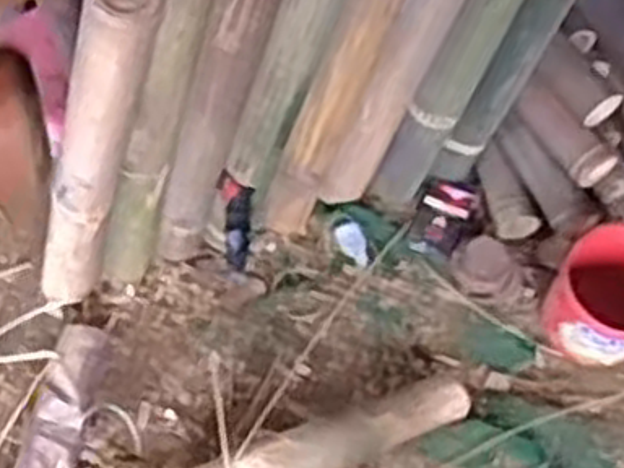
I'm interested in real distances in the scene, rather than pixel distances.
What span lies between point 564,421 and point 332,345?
29.7 cm

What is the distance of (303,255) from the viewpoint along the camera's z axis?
1.626 metres

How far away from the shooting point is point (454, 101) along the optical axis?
4.921ft

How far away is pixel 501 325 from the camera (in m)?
1.595

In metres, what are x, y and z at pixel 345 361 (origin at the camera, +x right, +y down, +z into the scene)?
(0.040, 0.163, 1.547)

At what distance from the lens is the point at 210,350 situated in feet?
5.033

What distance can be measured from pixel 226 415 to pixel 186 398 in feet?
0.182

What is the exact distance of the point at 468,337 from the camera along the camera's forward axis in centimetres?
158.2

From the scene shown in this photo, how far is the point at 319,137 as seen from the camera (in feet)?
4.873

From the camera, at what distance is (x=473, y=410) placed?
149.4cm

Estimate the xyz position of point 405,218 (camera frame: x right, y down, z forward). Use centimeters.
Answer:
(12.5, -2.2, 164.8)

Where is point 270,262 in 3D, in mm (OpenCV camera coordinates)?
(-58, 38, 1623)

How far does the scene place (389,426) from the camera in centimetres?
144.4

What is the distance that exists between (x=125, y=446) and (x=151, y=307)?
0.647ft

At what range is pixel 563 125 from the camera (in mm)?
1568
